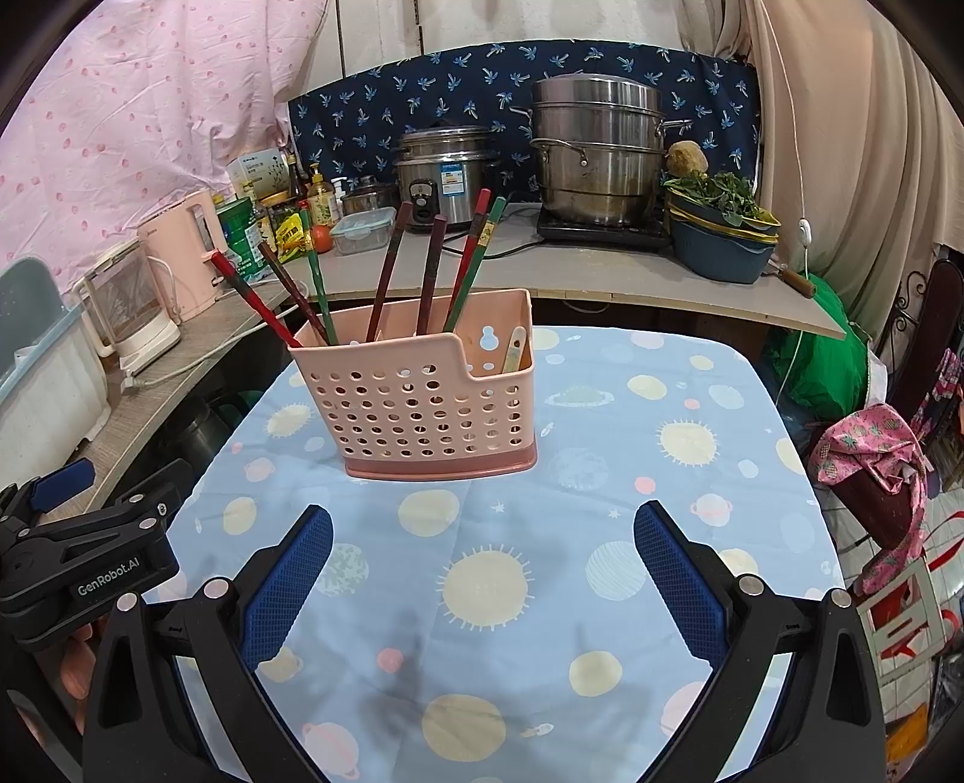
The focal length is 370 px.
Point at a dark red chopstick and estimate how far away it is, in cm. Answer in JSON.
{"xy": [222, 265], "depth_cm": 18.7}
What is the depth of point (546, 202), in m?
0.722
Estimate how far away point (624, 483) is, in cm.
30.8
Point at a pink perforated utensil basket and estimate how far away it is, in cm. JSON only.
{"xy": [429, 406], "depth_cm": 28.2}
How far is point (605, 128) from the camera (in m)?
0.523
